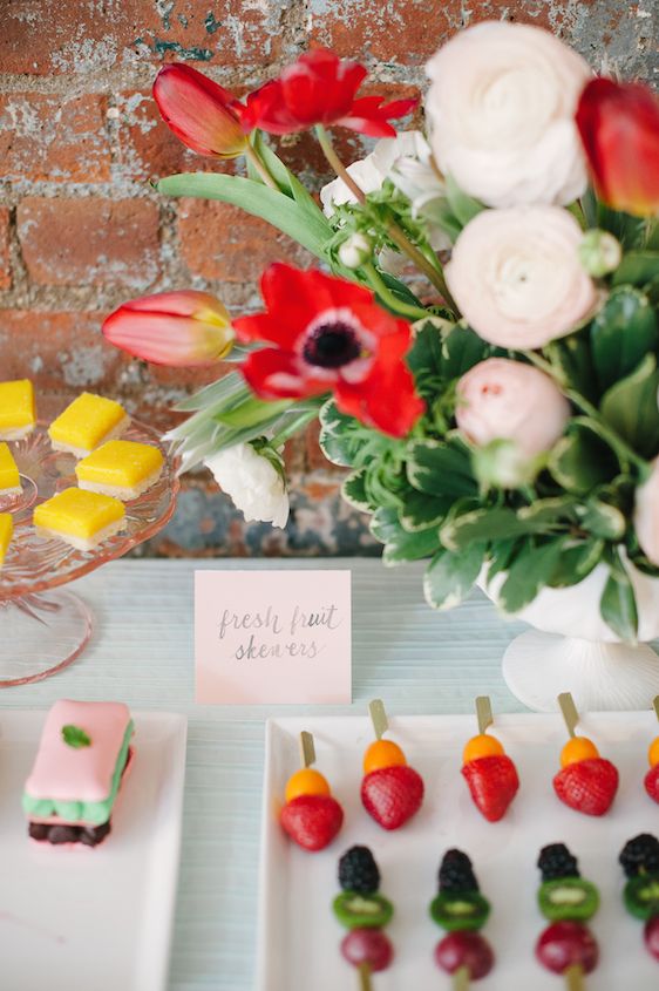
(1) How far is the red brick at (89, 241) from me, looking through this camera? No need to be exact.
Solution: around 1180 millimeters
(2) Please tell me the depth of the pink sign card as seen from the camera. No need to be exact.
Solution: around 1065 millimeters
(3) Report the depth value at the fruit skewer at (488, 768). No need to be exact.
Solution: around 978 millimeters
(4) I need the actual distance from the strawberry at (392, 795) to the pink sign card at (272, 637), not the on-screen one. No need to be exact.
Solution: around 152 millimeters
